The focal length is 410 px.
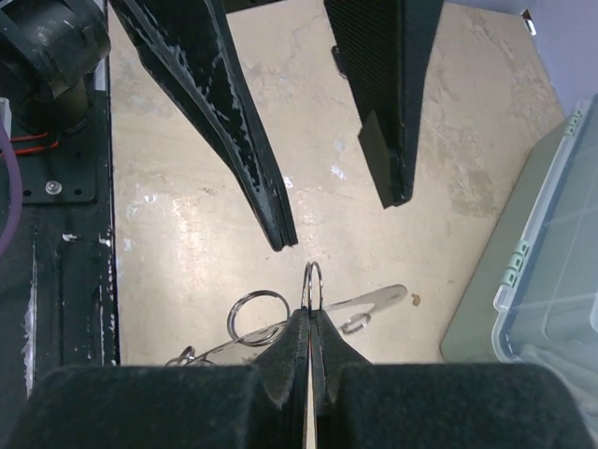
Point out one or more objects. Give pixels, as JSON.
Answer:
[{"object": "keyring", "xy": [308, 279]}]

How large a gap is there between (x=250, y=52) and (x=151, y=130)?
0.17m

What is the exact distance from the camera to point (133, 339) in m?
0.37

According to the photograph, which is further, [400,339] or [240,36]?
[240,36]

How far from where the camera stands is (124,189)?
1.360 feet

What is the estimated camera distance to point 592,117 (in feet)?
1.63

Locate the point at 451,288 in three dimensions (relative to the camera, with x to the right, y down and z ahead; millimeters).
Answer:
(187, 78, 487)

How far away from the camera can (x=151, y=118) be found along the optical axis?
17.76 inches

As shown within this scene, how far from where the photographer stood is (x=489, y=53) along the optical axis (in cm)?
68.0

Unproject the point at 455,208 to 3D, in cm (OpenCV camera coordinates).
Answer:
(21.0, -2.2, 53.5)

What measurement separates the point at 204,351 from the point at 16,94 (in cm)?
26.1

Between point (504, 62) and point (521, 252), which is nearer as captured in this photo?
point (521, 252)

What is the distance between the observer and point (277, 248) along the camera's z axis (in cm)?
11.9

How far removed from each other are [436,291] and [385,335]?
0.09 m

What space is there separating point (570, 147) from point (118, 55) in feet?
1.78

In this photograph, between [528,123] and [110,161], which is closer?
[110,161]

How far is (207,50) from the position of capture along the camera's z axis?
8.6cm

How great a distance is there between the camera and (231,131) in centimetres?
9.6
